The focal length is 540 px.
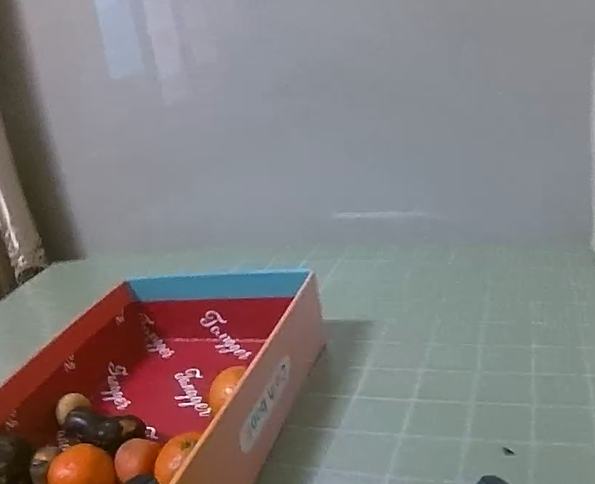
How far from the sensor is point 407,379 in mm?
335

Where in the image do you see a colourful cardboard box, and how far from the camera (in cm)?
[244, 436], 25.7 cm

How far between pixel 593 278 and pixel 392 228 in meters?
0.24

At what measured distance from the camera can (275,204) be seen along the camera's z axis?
655mm

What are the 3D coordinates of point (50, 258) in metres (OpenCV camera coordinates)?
(-0.414, 0.012, 0.847)

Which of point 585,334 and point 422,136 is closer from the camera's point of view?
point 585,334

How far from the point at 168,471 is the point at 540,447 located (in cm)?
19.5

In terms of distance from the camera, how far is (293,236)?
657 millimetres

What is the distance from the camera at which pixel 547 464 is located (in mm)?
238

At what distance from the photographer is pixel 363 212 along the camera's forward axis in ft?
2.01

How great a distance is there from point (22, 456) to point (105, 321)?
0.15 m

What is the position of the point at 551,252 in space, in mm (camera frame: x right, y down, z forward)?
(247, 2, 489)

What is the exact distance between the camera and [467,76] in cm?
51.8

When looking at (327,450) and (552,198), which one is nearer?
(327,450)

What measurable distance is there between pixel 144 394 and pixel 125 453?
110mm

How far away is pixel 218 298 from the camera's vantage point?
41.6 centimetres

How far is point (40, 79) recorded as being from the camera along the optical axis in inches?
28.79

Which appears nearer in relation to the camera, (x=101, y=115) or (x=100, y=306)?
(x=100, y=306)
